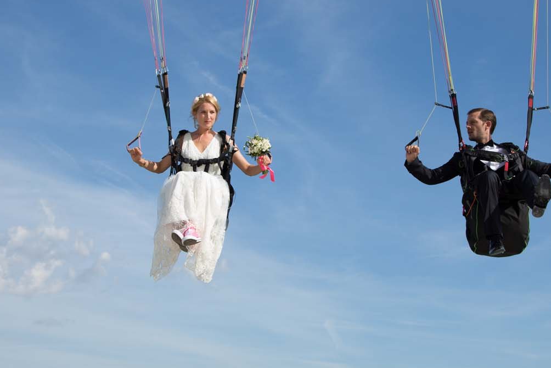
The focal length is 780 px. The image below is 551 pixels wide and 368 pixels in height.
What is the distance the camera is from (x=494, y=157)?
9496 mm

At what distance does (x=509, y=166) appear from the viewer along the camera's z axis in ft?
30.8

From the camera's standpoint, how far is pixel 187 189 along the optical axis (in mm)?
9344

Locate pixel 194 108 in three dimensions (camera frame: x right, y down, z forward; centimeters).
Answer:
(-103, -95, 1003)

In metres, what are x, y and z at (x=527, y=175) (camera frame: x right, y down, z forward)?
(2.99, -0.10, 9.15)

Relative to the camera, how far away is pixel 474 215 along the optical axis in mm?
9274

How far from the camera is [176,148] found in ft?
31.7

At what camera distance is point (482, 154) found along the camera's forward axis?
9.52 m

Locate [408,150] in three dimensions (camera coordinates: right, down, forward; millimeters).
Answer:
(1647, -421, 9679)

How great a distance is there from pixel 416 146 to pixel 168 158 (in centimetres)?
306

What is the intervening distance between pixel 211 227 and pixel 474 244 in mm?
3180

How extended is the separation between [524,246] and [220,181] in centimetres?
378

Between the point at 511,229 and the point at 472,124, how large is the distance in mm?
1470

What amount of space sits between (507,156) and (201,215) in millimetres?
3780

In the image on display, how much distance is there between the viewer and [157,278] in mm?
9607

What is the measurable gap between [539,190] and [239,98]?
12.0ft

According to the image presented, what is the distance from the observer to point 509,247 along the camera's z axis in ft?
30.6

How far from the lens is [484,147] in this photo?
9.59 meters
